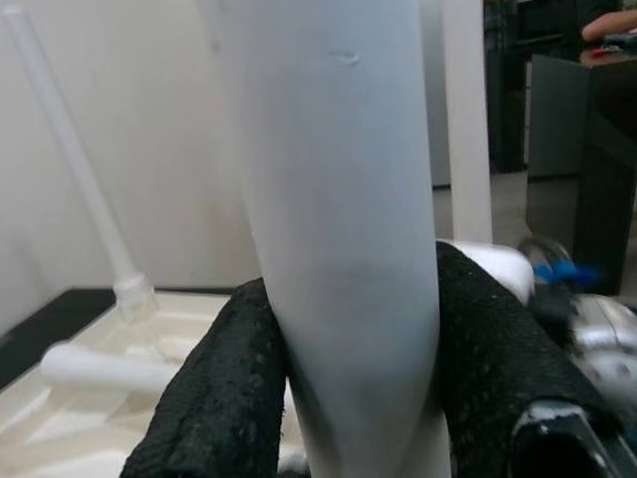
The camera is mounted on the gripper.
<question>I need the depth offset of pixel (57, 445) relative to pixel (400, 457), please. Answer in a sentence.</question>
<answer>Compared with pixel (400, 457), pixel (57, 445) is farther from the lens by 0.345 meters.</answer>
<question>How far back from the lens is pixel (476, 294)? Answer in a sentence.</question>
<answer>The z-distance from the camera to pixel (476, 294) is 0.072 meters.</answer>
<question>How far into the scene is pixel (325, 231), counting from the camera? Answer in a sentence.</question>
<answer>The distance between the lens and pixel (325, 231) is 0.064 meters.</answer>
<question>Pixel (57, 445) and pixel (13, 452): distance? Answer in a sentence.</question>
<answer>The distance from pixel (57, 445) to pixel (13, 452) is 0.044 meters.</answer>
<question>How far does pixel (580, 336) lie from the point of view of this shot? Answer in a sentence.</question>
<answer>The distance from the camera to pixel (580, 336) is 0.237 meters.</answer>
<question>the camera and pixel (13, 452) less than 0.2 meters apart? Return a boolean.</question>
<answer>false</answer>
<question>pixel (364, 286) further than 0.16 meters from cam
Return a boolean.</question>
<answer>false</answer>
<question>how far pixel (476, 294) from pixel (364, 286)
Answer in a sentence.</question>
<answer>Measured in 3D, the distance from pixel (476, 294) to pixel (364, 286) is 0.020 meters.</answer>
